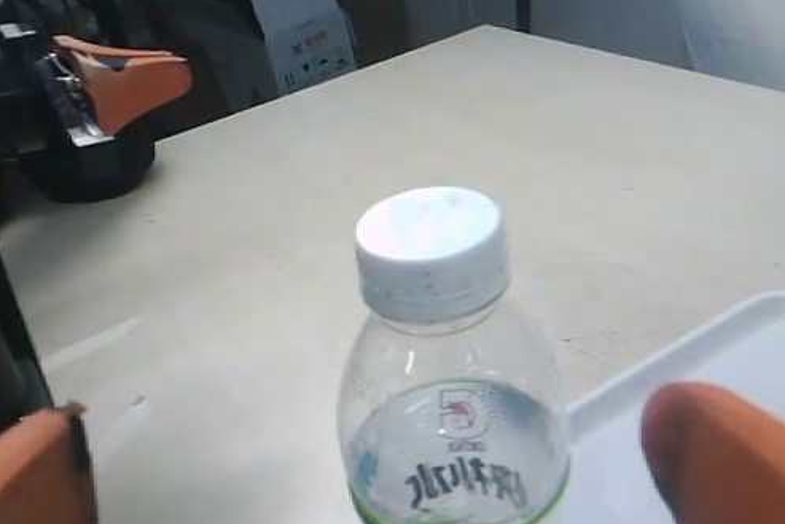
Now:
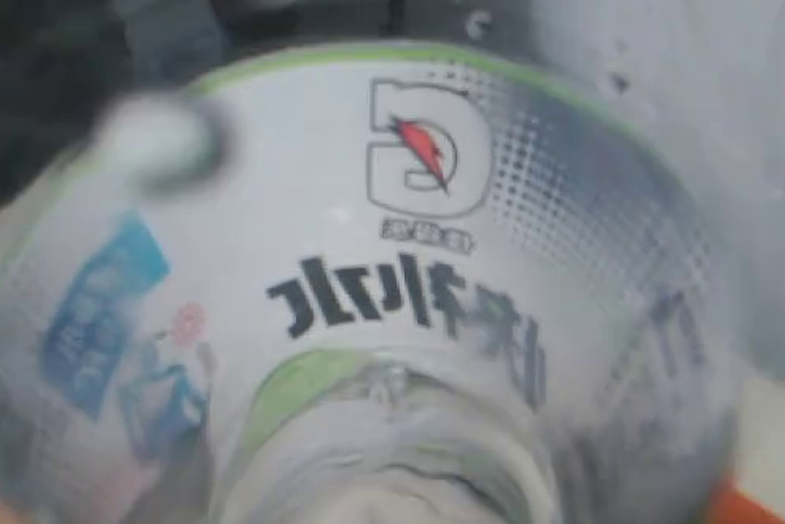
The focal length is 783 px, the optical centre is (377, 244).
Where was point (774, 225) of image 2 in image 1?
out of view
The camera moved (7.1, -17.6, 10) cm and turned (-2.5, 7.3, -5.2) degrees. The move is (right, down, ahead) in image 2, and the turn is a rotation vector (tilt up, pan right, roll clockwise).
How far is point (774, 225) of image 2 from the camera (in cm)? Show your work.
Same point in image 1: out of view, so can't triangulate
Depth by eye ~ 65.2 cm
